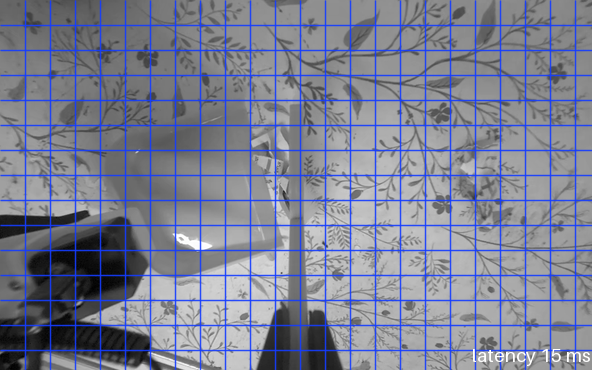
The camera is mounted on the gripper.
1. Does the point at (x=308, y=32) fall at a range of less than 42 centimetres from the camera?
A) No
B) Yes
B
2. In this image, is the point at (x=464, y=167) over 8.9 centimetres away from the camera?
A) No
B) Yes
B
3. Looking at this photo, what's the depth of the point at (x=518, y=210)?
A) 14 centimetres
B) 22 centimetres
B
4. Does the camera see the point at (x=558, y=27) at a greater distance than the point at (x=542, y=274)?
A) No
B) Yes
A
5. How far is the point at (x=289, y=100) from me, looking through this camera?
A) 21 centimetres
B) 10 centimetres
A
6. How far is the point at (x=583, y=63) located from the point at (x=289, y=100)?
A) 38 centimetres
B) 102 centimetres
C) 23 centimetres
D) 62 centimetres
C
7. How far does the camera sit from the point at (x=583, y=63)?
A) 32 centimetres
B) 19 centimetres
B
